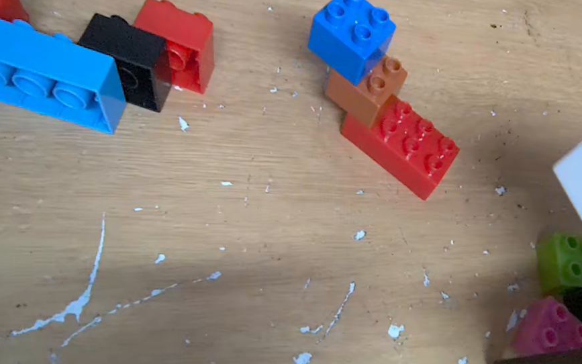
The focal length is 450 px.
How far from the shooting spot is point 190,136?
0.847ft

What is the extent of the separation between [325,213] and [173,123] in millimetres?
90

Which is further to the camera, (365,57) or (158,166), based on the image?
(158,166)

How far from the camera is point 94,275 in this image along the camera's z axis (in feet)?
0.722

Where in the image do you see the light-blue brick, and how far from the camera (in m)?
(27,70), 0.225 m

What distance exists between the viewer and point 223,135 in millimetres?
261

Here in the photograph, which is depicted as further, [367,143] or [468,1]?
[468,1]

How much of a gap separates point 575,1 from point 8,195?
42.9 cm

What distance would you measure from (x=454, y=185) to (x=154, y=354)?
18.6 centimetres

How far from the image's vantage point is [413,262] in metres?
0.243

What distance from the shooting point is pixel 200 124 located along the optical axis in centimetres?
26.2

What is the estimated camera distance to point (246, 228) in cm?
23.9

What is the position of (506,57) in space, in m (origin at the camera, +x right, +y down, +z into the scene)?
(0.164, -0.088, 0.329)

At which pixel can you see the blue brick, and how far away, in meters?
(350, 29), 0.230 meters

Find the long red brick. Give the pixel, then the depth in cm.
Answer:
[400,148], 25.3 cm

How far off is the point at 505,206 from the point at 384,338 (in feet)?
0.388

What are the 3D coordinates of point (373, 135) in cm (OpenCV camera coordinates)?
(4.8, -2.4, 25.5)

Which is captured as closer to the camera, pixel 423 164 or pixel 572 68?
pixel 423 164

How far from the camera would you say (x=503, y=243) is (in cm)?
25.7

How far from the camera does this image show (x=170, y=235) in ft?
0.763

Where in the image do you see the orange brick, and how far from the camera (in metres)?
(368, 88), 0.239 metres
